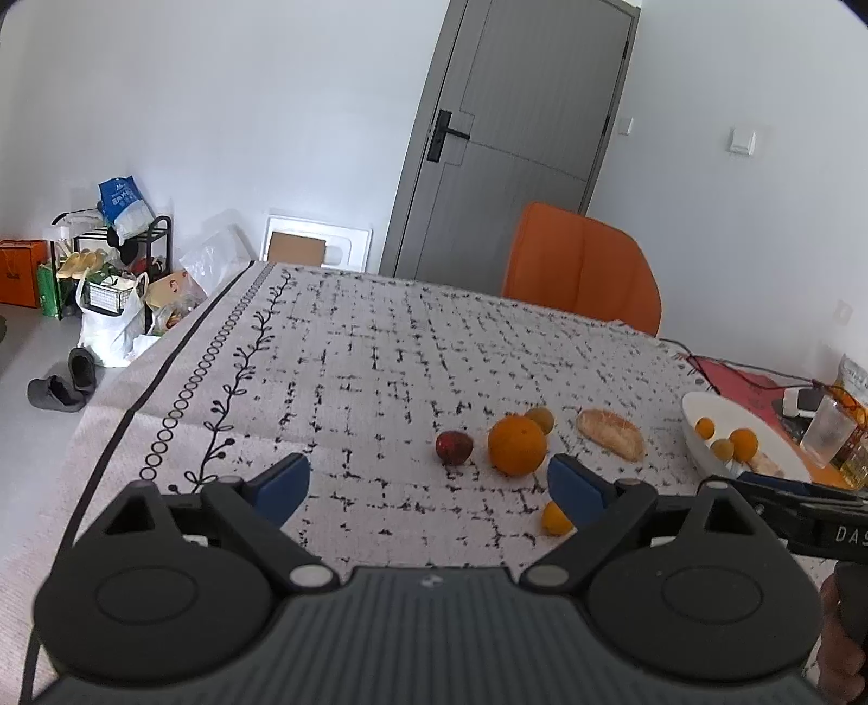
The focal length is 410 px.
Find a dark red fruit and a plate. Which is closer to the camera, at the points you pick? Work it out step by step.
Dark red fruit: pixel (453, 446), depth ≈ 25.8 cm
Plate: pixel (697, 405), depth ≈ 38.9 cm
Comparison: 25.8 < 38.9
Closer: dark red fruit
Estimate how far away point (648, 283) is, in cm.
90.8
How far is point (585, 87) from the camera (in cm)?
144.3
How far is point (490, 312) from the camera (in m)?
0.542
